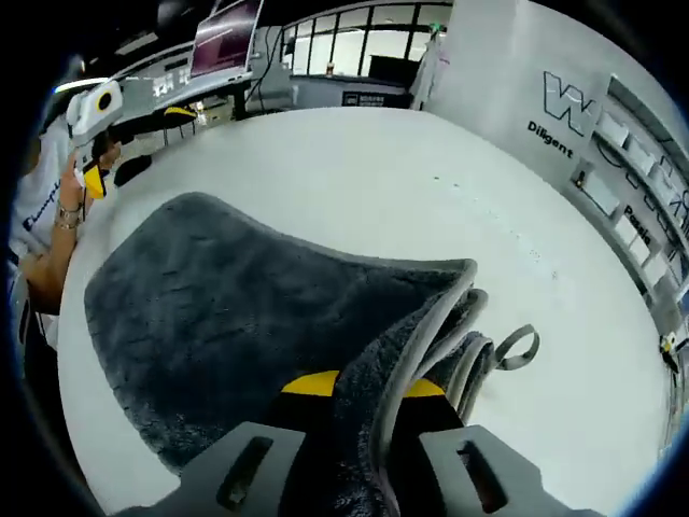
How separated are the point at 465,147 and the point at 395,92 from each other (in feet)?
6.560

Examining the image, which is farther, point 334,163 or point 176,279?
point 334,163

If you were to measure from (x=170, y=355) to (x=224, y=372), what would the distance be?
41 millimetres

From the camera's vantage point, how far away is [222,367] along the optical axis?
10.4 centimetres

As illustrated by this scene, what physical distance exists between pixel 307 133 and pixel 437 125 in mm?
498

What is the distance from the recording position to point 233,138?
0.349 m

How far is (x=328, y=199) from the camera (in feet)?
0.777

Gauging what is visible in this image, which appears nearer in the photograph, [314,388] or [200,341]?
[314,388]

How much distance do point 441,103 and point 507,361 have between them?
2.654 m

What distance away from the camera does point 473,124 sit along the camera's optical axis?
1.801 metres

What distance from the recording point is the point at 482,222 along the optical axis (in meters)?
0.261

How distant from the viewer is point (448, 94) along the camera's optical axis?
174.4 centimetres

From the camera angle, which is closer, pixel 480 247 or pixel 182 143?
pixel 480 247

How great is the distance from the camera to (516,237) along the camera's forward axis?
10.12 inches

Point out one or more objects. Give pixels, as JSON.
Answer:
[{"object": "white printed T-shirt", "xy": [36, 205]}]

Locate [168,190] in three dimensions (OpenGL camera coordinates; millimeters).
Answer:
(-265, 111, -225)

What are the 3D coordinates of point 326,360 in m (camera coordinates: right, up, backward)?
(-0.016, -0.049, -0.115)

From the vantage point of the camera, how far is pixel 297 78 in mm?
1801
